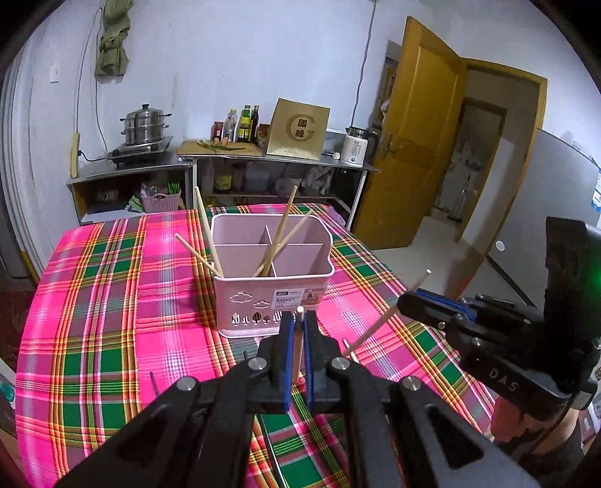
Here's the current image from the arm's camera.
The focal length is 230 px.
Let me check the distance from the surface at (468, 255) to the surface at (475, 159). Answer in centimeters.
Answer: 186.5 centimeters
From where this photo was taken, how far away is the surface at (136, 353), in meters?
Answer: 0.237 meters
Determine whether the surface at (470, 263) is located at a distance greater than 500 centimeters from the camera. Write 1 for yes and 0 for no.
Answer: 0
